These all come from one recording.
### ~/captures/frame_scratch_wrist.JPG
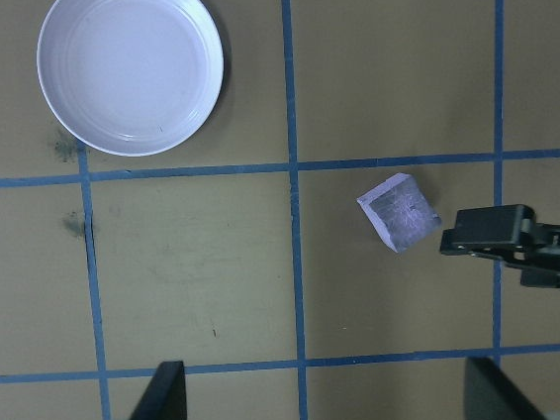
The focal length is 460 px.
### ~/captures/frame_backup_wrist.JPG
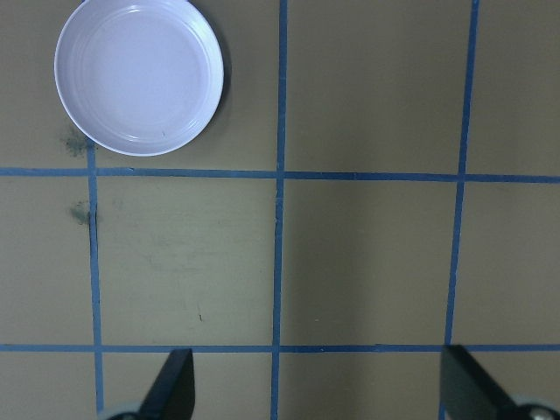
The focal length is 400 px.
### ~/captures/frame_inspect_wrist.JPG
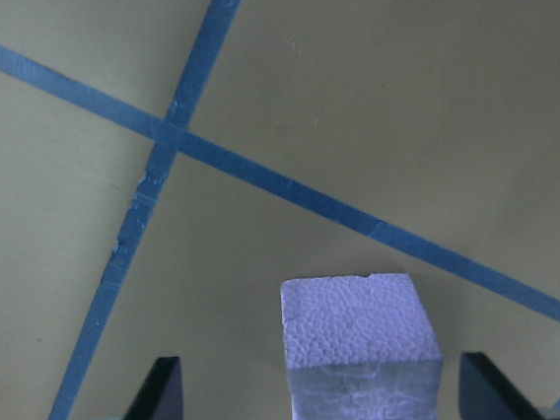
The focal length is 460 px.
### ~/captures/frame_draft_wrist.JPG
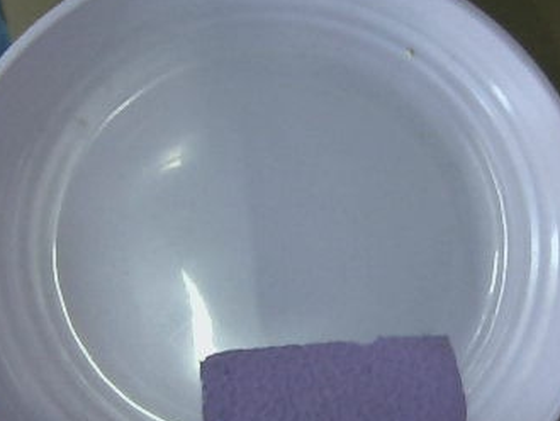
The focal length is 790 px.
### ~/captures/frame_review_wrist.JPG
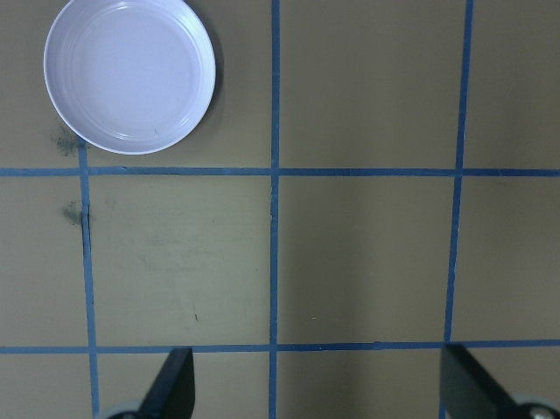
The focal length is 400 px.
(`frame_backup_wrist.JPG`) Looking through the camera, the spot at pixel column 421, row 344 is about 22.2 in away.
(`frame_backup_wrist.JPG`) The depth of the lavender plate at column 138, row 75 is 19.7 in.
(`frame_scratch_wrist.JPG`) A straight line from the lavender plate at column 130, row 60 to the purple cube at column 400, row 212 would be 13.4 in long.
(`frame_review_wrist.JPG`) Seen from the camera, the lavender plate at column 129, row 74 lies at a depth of 19.4 in.
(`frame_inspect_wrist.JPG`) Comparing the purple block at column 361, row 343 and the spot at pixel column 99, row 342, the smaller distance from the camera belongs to the purple block at column 361, row 343.
